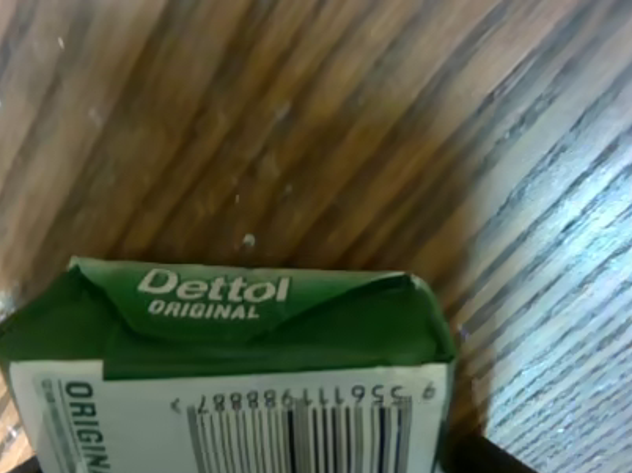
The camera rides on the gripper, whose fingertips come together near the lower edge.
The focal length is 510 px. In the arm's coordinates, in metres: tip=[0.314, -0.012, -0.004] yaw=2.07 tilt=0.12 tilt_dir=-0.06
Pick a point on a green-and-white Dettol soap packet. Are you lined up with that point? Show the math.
Green-and-white Dettol soap packet: at (230, 390)
Going straight down, the gripper lands at: (266, 446)
Offset right in the image ≈ -0.002 m
Offset up in the image ≈ 0.038 m
Image right, in the arm's axes = (cos(yaw), sin(yaw)) = (cos(2.07), sin(2.07)) = (-0.479, 0.878)
Image up, in the arm's axes = (-sin(yaw), cos(yaw)) = (-0.878, -0.479)
Move = offset right * image right + offset up * image up = -0.002 * (-0.479, 0.878) + 0.038 * (-0.878, -0.479) = (-0.032, -0.020) m
New position = tip + move = (0.314, -0.012) + (-0.032, -0.020) = (0.282, -0.032) m
Length of the move = sqrt((-0.032)^2 + (-0.020)^2) = 0.038 m
Lined up (within 0.02 m)? 0.038 >= 0.02, so no
